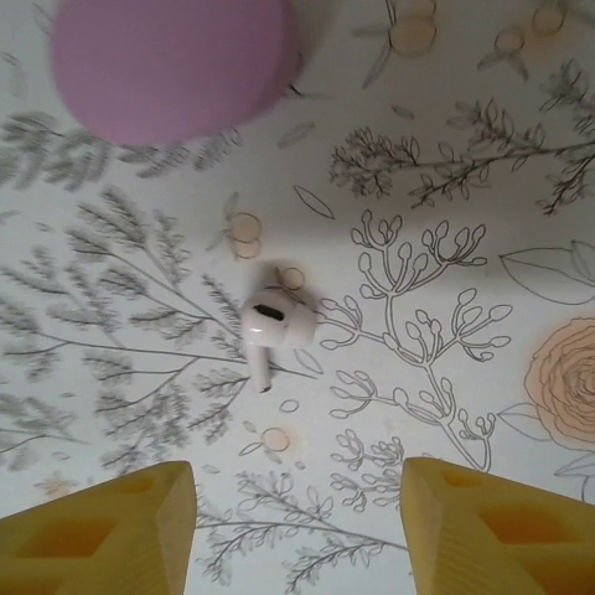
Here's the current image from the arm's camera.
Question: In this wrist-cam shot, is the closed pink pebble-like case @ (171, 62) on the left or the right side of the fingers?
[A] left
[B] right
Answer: [A] left

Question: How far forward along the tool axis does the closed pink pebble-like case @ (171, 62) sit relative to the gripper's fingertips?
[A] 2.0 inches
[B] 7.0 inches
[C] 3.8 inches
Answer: [A] 2.0 inches

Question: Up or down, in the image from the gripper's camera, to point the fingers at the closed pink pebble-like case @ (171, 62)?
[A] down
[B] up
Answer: [B] up

